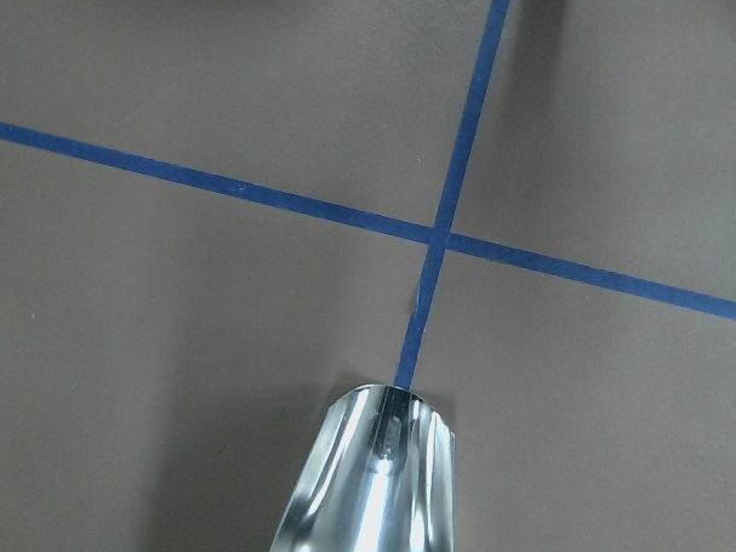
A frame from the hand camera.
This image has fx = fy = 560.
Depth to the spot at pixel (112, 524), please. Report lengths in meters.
Around 0.330 meters.
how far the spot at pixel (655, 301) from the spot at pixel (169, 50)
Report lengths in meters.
Around 0.317 meters.
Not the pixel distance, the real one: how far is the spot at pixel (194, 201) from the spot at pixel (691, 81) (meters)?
Around 0.295 meters.
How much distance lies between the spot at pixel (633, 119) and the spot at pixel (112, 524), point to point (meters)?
Around 0.384 meters.
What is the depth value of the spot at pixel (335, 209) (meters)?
Around 0.326 meters.
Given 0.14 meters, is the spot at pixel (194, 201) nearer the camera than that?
Nope.
